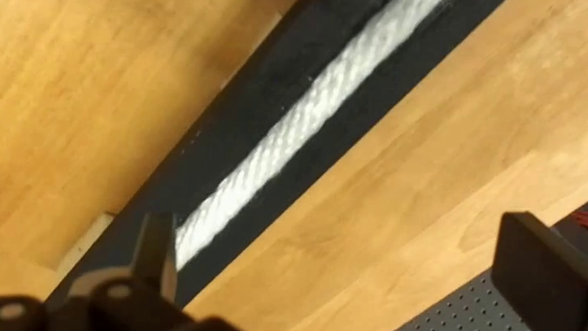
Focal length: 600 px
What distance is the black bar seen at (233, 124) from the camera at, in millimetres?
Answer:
That's 279 mm.
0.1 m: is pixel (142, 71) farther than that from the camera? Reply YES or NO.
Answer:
YES.
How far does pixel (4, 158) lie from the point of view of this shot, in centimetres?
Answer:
Somewhere near 33.7 cm.
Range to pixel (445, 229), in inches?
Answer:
That's 16.9 in.
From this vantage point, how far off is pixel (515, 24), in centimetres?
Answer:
Pixel (515, 24) sits about 33.9 cm away.
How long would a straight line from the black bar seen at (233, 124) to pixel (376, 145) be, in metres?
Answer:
About 0.123 m apart.
